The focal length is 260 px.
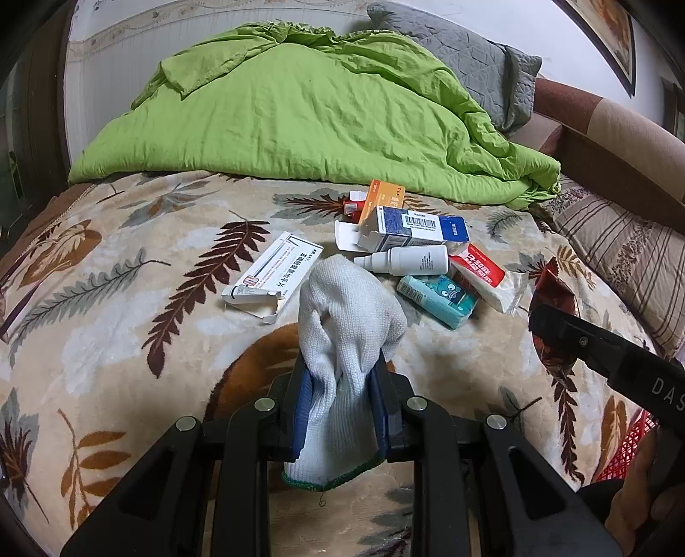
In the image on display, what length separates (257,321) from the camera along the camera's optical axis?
0.207 m

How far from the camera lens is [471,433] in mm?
65

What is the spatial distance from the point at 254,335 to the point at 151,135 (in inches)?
18.96

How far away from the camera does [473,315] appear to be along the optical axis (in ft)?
0.823

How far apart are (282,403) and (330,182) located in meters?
0.451

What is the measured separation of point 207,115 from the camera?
390 mm

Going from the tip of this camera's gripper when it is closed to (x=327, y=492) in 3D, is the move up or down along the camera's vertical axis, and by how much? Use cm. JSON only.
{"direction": "down", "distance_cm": 8.2}

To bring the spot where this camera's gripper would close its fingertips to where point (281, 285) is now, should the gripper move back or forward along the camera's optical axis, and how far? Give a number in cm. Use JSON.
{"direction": "forward", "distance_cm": 9.7}

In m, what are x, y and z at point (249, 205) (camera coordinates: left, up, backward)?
(0.132, 0.115, -0.353)

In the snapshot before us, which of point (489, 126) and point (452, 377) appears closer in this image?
point (452, 377)

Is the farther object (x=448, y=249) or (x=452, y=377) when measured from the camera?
(x=448, y=249)

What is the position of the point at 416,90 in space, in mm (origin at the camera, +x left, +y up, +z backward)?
(-206, 534, -555)

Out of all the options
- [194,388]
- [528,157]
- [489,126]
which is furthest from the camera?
[489,126]

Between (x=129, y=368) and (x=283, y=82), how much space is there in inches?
22.75

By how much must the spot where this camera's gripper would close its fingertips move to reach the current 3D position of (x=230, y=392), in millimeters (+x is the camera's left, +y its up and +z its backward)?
(73, -36, -22)

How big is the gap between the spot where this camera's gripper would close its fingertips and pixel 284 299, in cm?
10.2

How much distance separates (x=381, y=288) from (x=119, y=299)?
0.239 m

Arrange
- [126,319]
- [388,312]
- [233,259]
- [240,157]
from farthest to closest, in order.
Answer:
[240,157]
[233,259]
[126,319]
[388,312]

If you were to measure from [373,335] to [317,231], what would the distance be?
0.248 meters

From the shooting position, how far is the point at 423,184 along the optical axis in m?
0.481

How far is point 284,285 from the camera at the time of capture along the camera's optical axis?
8.98 inches

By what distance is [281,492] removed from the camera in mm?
111

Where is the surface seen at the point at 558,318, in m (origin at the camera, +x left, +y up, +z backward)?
(-0.116, -0.018, -0.104)

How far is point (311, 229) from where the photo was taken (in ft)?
1.079

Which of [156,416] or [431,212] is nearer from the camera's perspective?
[156,416]

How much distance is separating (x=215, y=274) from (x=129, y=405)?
150mm

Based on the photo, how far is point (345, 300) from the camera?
3.91 inches
